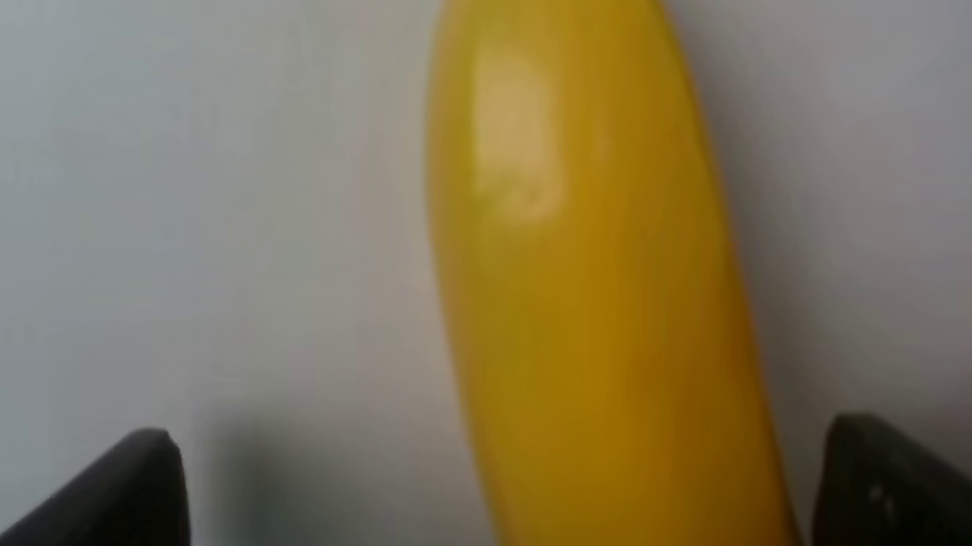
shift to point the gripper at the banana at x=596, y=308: right: 0.01m / up: 0.03m
